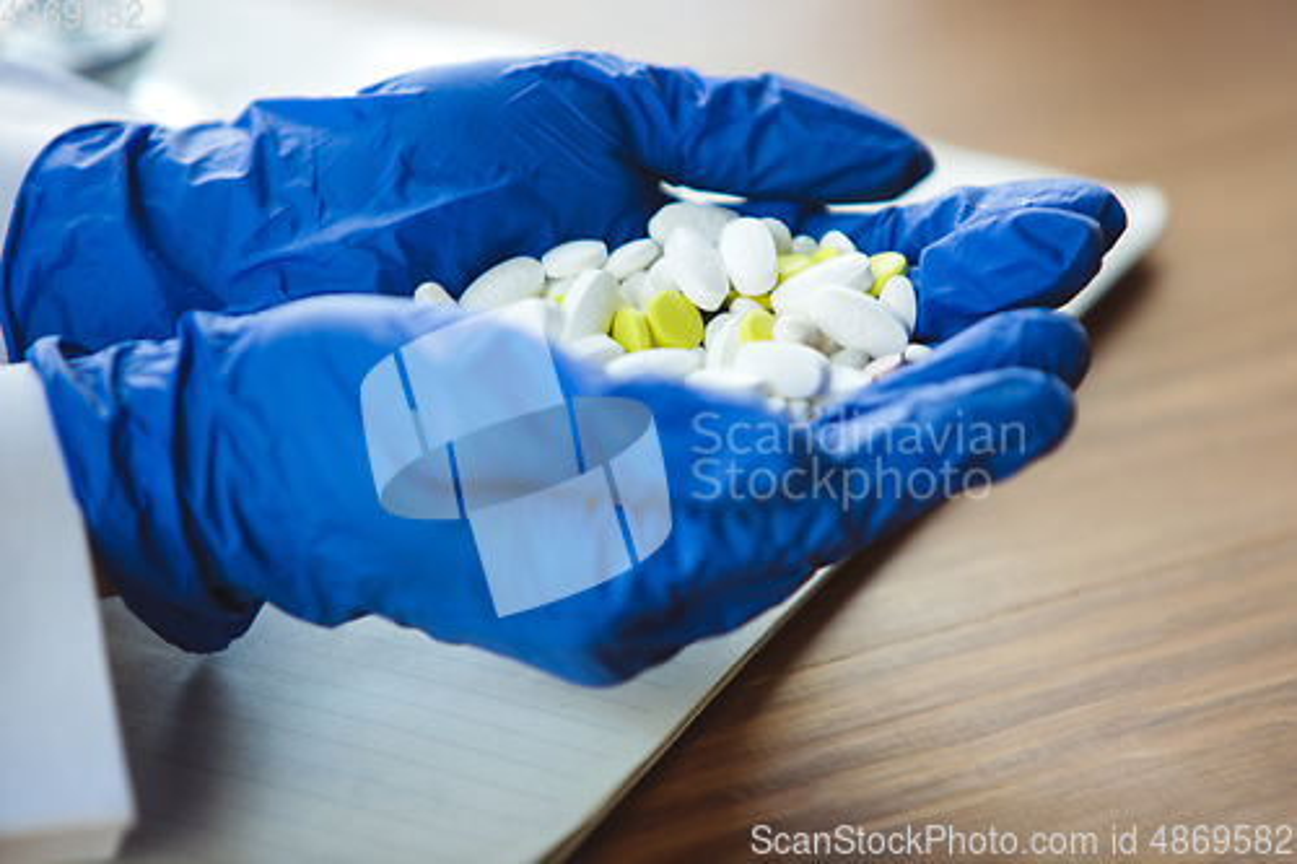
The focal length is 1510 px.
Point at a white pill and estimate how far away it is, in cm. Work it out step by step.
Pixel: (857, 320)
Opposite edges: (813, 297), (904, 346)
Apparent span = sqrt((904 - 813)^2 + (346 - 297)^2) = 103 px
True span: about 2.2 cm
Depth = focal length * true span / apparent span = 1510 * 2.2 / 103 = 32.3 cm
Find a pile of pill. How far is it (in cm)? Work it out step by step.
Pixel: (717, 307)
Opposite edges: (421, 286), (914, 323)
Apparent span = sqrt((914 - 421)^2 + (323 - 286)^2) = 494 px
True span: about 10.7 cm
Depth = focal length * true span / apparent span = 1510 * 10.7 / 494 = 32.7 cm
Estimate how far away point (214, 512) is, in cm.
29.3
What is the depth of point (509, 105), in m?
0.355
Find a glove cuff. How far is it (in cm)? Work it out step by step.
Pixel: (138, 489)
Opposite edges: (68, 343), (203, 652)
Apparent span = sqrt((203 - 68)^2 + (652 - 343)^2) = 337 px
True span: about 6.5 cm
Depth = focal length * true span / apparent span = 1510 * 6.5 / 337 = 29.1 cm
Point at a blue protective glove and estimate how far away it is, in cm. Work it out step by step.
Pixel: (317, 533)
Opposite edges: (76, 486), (1064, 432)
Apparent span = sqrt((1064 - 76)^2 + (486 - 432)^2) = 989 px
True span: about 19.0 cm
Depth = focal length * true span / apparent span = 1510 * 19.0 / 989 = 29.0 cm
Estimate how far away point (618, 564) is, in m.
0.284
